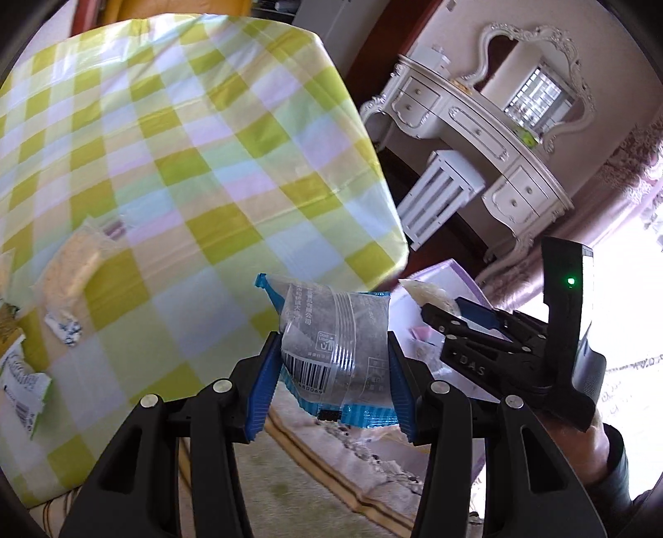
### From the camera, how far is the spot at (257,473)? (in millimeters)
108

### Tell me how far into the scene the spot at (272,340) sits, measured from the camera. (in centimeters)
10.3

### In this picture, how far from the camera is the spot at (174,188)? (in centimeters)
21.6

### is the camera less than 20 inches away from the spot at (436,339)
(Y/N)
Y

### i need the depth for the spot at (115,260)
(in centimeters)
15.7

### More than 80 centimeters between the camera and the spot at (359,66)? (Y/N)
Y

